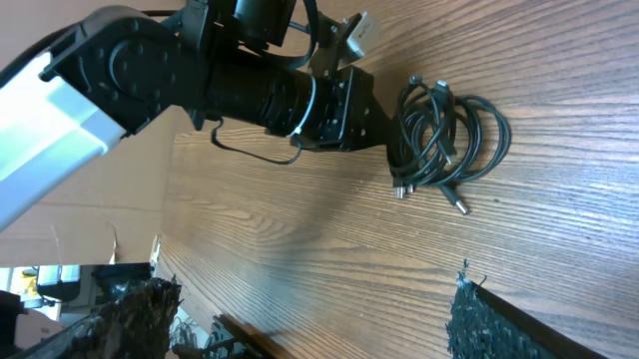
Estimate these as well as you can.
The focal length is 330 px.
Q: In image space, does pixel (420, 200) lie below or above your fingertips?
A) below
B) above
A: B
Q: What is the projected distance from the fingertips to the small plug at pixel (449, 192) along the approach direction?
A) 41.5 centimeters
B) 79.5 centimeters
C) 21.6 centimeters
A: C
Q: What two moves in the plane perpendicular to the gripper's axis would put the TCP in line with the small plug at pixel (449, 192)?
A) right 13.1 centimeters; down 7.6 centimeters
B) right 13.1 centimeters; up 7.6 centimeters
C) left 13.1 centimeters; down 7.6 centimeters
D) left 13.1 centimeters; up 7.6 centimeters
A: A
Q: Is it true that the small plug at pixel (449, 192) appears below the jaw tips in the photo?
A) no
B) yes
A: A
